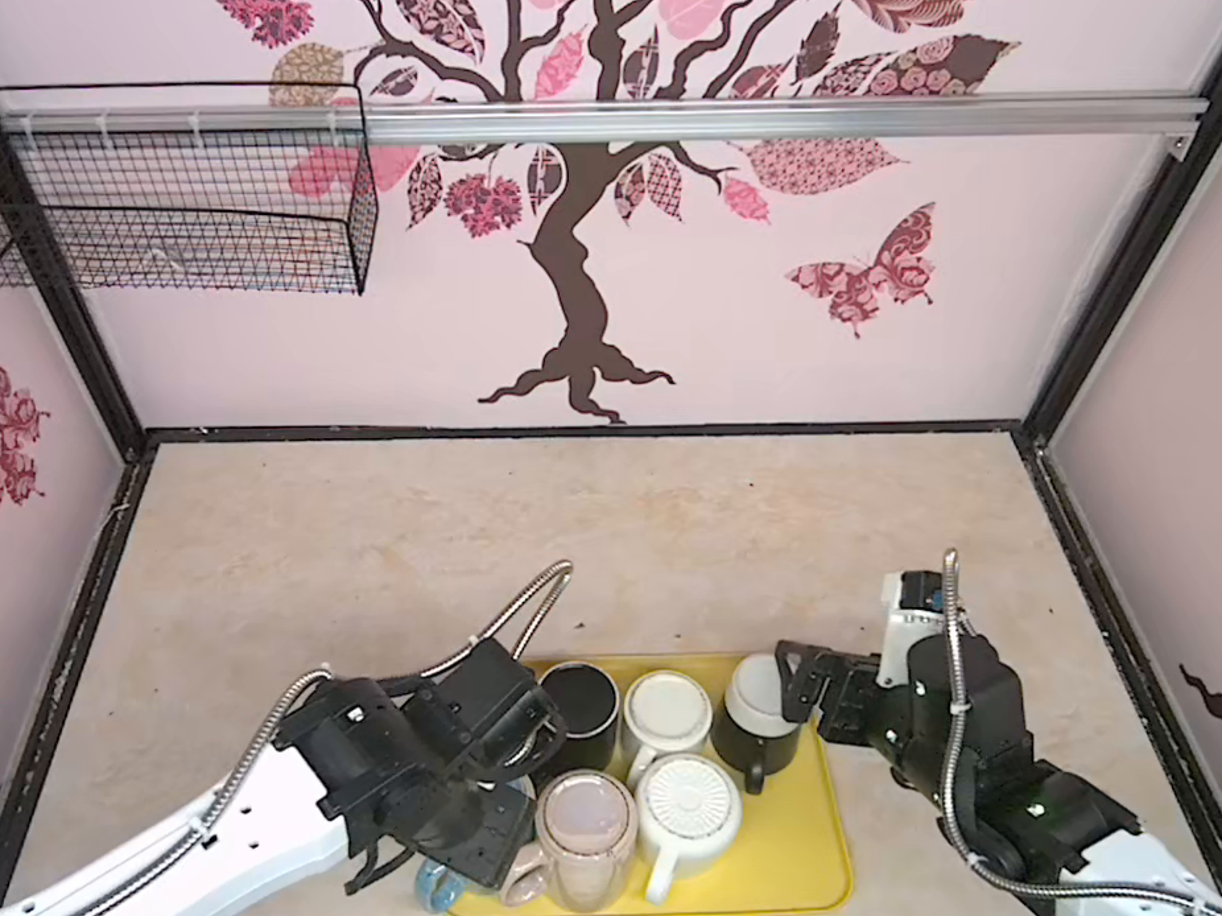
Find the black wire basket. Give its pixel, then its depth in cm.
(67, 184), 96.6 cm
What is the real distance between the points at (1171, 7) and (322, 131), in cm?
81.4
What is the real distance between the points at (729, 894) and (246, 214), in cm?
72.7
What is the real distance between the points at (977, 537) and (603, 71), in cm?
67.7
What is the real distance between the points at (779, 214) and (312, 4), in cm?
52.5
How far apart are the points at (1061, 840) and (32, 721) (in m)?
0.97
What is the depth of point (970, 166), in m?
1.02
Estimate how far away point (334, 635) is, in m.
1.05
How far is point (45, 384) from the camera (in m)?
1.09
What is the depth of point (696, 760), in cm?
85.6
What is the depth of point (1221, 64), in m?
0.91
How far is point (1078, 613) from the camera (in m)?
1.07
